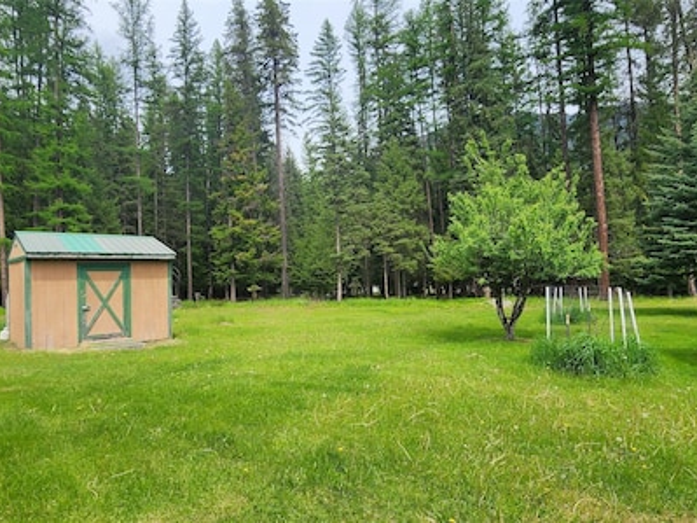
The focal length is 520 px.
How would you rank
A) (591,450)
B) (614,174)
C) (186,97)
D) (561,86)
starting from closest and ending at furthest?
(591,450) → (561,86) → (614,174) → (186,97)

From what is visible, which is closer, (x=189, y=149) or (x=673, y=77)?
(x=673, y=77)

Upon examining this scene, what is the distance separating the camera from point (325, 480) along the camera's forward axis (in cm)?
341

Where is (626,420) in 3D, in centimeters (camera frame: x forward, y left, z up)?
(462, -247, -142)

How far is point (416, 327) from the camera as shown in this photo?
13.0 meters

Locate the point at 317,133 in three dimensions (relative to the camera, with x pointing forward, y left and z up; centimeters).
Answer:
(3054, 188, 757)

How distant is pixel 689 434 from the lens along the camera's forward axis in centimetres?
421

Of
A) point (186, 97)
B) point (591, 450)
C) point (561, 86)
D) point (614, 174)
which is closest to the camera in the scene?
point (591, 450)

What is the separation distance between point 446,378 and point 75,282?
317 inches

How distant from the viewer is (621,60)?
90.3ft

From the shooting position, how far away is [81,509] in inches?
118

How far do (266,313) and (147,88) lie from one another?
757 inches

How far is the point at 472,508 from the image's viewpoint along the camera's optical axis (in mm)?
2980

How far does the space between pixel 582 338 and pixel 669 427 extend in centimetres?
286

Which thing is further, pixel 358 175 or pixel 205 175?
pixel 205 175

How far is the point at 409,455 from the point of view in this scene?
380 centimetres

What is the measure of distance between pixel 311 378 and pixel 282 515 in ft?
12.2

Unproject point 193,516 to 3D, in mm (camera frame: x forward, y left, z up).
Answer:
(2878, 874, -1431)

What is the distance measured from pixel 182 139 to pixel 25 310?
80.0 ft

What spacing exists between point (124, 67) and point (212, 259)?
41.7 feet

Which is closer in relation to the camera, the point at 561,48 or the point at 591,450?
the point at 591,450

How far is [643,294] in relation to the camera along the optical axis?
27115mm

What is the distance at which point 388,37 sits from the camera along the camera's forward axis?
101 feet
